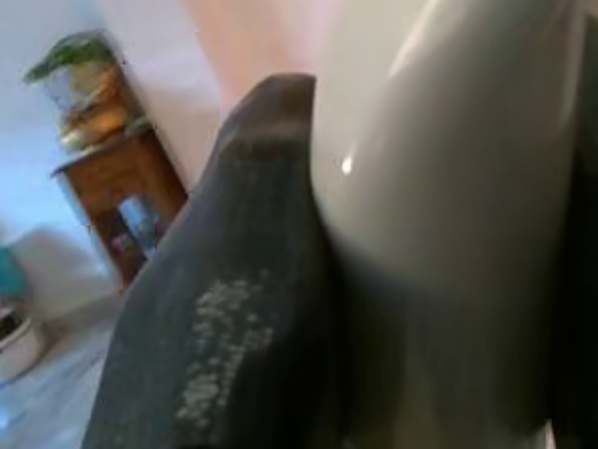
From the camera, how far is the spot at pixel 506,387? About 7.1 centimeters from the camera.
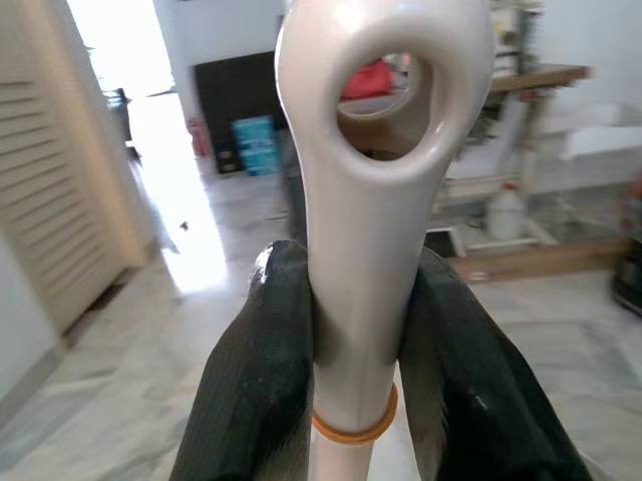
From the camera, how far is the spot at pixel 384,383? About 9.4 centimeters from the camera.
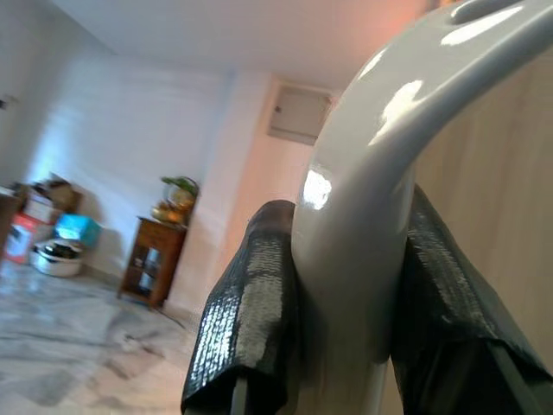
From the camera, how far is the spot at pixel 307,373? About 7.1 centimeters from the camera.
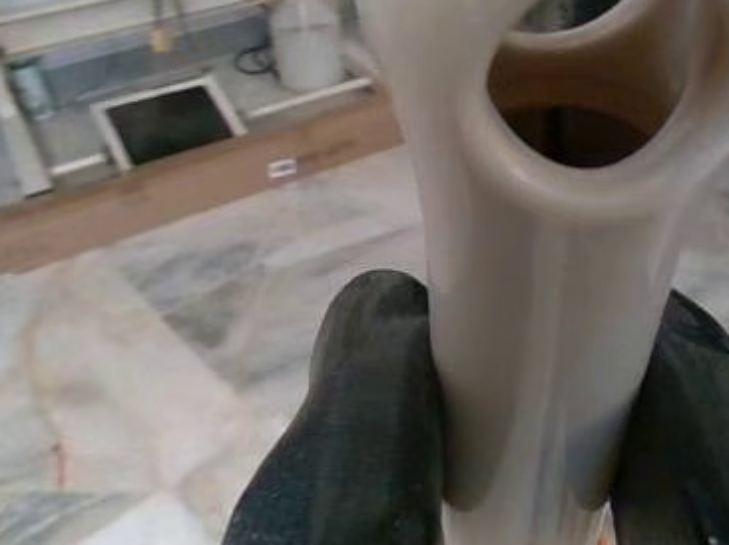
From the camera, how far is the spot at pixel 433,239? About 6.8 centimeters from the camera.
